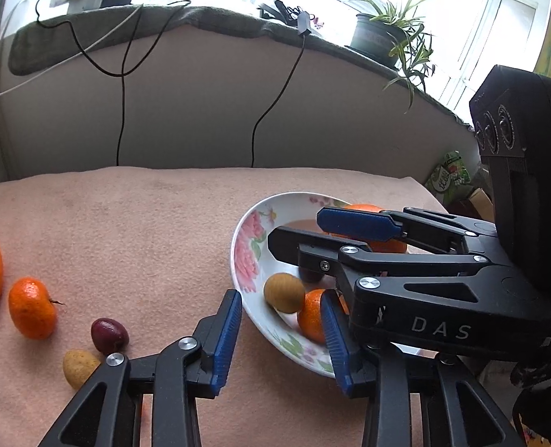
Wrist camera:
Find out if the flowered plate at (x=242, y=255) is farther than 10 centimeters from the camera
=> Yes
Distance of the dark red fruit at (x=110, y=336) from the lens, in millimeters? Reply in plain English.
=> In this image, the depth of the dark red fruit at (x=110, y=336) is roughly 111 millimeters.
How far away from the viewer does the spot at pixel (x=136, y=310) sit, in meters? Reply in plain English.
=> In this image, the depth of the spot at pixel (x=136, y=310) is roughly 0.144 meters.
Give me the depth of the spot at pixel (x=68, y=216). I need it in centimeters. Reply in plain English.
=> Measured from the camera, the spot at pixel (x=68, y=216) is 17.2 centimeters away.
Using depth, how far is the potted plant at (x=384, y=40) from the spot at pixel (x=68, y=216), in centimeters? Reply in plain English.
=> Measured in 3D, the distance from the potted plant at (x=384, y=40) to the spot at pixel (x=68, y=216) is 63.3 centimeters.
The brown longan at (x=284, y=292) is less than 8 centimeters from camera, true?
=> No
